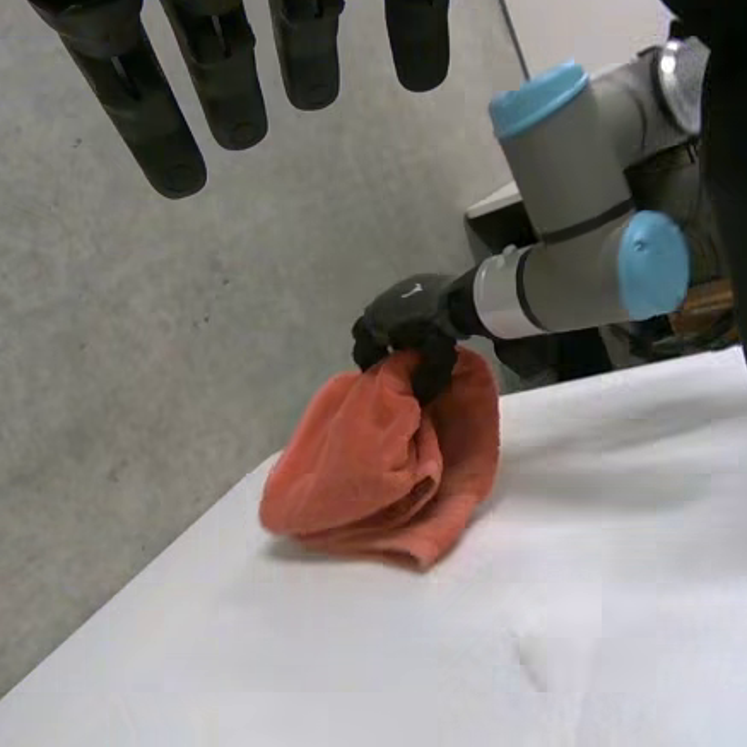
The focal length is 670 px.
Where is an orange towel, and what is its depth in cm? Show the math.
Location: (382, 477)
Opposite edges: (367, 556), (400, 352)
Apparent size = sqrt((400 - 367)^2 + (556 - 352)^2) = 207 px
Real size ≈ 17.8 cm
Depth = focal length * real size / apparent size = 670 * 17.8 / 207 = 57.6 cm
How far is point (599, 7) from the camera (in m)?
2.274
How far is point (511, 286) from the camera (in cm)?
48.2
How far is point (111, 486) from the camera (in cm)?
73.6
